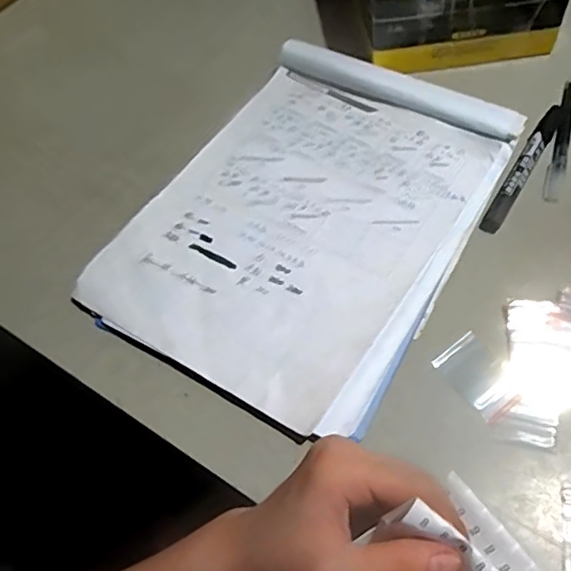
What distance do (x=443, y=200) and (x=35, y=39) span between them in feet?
1.34

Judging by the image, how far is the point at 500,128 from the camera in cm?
47.1

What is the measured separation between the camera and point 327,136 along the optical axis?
0.49m

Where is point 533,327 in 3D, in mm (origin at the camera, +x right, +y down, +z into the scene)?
(176, 30, 389)

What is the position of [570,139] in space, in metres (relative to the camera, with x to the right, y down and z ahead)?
(0.238, -0.121, 0.470)

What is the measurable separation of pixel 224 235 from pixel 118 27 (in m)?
0.29

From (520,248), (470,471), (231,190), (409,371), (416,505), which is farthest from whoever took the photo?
(231,190)

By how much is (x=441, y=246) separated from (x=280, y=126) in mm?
175

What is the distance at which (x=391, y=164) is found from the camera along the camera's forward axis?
1.554ft

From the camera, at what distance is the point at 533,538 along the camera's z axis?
0.32m

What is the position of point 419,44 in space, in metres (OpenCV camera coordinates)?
(0.120, -0.207, 0.518)

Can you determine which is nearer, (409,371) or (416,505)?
(416,505)

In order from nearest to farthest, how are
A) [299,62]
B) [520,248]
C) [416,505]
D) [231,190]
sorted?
[416,505] → [520,248] → [231,190] → [299,62]

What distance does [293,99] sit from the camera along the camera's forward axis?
0.52m

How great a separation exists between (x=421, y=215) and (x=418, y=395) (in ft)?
0.48

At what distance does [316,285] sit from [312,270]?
14mm

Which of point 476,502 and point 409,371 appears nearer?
point 476,502

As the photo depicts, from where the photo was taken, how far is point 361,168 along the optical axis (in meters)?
0.48

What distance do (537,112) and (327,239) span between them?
0.22m

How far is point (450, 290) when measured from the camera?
413 millimetres

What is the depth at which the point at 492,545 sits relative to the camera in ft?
0.90

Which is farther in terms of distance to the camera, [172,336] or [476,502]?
[172,336]

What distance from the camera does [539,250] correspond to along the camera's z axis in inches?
16.76
